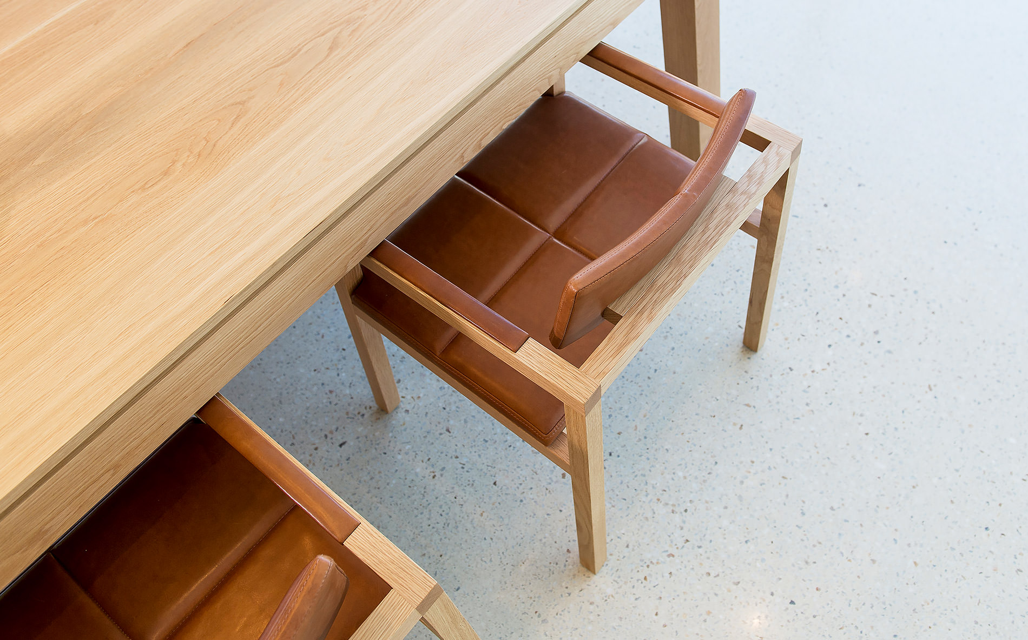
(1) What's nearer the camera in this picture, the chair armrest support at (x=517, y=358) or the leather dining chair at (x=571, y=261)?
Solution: The chair armrest support.
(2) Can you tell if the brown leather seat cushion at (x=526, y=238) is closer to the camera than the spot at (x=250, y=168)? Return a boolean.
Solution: False
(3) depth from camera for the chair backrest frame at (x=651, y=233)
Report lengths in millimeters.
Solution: About 1372 millimeters.
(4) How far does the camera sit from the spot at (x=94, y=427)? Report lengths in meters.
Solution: About 1.299 meters.
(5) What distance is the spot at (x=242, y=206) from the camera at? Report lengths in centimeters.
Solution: About 142.9 centimeters.
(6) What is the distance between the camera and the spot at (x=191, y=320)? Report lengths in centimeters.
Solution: About 135.2 centimeters.
